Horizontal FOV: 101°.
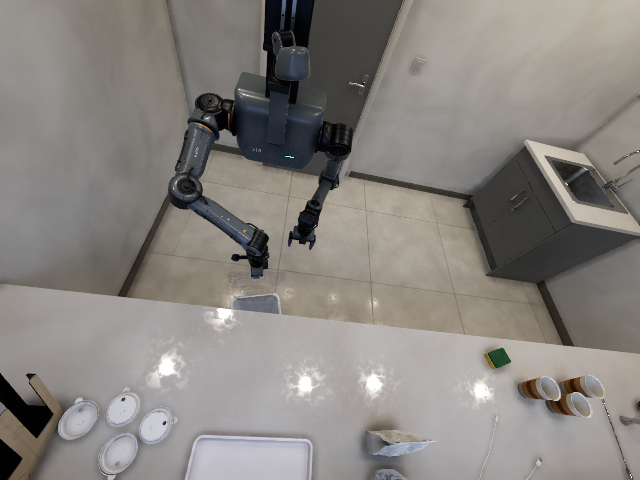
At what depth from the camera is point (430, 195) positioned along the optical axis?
120.98 inches

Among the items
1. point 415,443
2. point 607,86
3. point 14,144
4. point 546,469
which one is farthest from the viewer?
point 607,86

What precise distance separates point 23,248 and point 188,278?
0.982m

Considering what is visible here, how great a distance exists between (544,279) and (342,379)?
8.679ft

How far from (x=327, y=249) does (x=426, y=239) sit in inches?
41.95

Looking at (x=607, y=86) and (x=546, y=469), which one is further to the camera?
(x=607, y=86)

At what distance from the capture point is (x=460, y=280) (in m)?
2.501

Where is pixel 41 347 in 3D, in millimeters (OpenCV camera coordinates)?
(-924, 357, 881)

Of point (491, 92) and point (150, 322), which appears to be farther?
point (491, 92)

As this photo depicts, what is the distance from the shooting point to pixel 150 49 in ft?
5.453

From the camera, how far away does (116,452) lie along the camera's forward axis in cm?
78.6

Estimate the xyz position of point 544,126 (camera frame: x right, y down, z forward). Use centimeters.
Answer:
(199.8, -101.0, 236.3)

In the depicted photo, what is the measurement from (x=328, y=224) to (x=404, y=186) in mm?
1118

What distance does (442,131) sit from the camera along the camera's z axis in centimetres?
244.6

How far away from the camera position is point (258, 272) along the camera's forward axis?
108.5 centimetres

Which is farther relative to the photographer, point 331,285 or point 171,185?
point 331,285

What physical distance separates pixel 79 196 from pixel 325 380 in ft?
4.643

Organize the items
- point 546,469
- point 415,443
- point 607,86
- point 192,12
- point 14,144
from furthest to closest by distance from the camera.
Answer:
point 607,86, point 192,12, point 546,469, point 14,144, point 415,443

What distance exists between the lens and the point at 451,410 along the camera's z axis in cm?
105.1

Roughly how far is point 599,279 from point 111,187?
3.591 meters

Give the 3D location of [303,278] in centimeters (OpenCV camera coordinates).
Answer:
(-13.5, 31.4, 216.5)

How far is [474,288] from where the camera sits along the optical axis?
2486mm

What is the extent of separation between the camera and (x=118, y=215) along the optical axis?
160.2 cm
